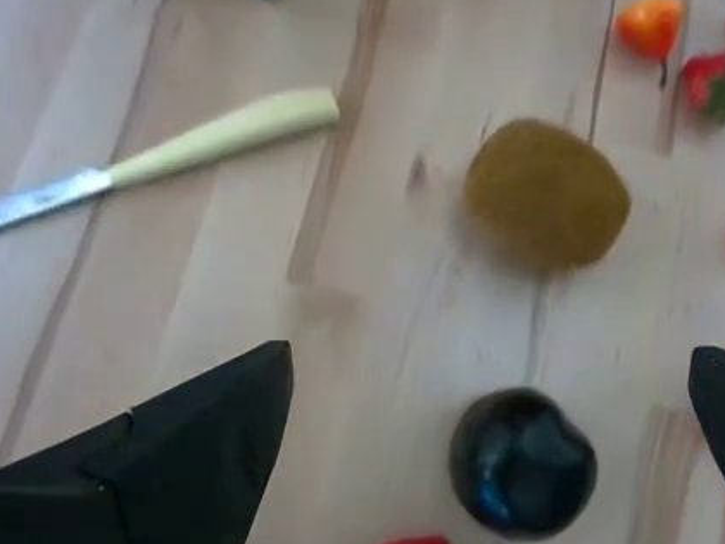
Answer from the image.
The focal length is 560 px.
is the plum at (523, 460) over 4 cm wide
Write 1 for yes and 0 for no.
1
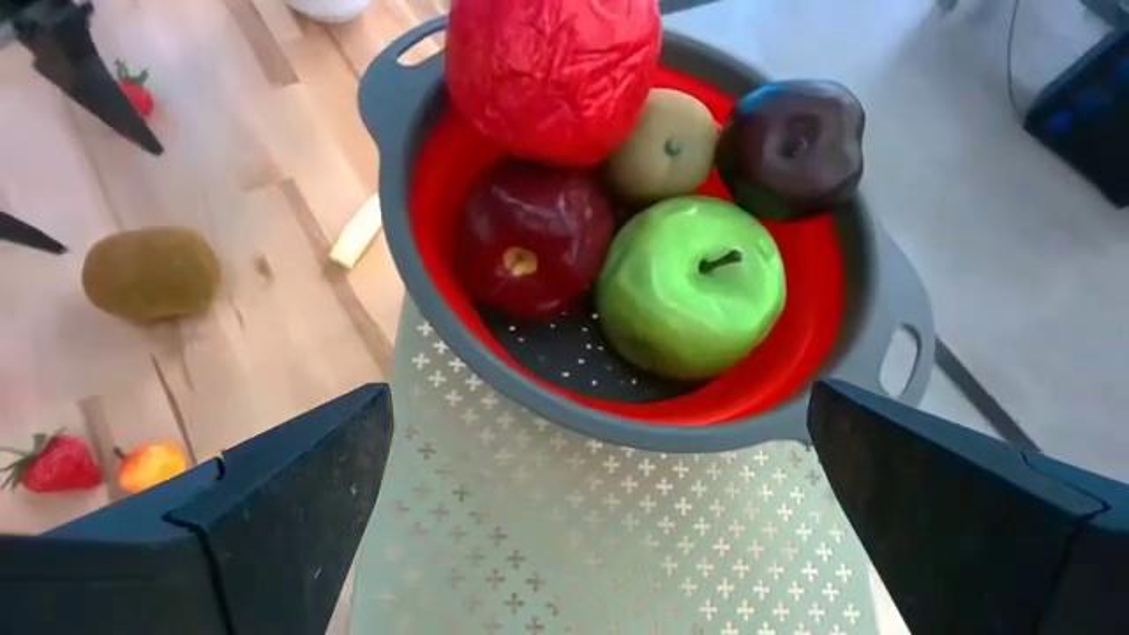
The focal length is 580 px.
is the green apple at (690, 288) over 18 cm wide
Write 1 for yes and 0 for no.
0
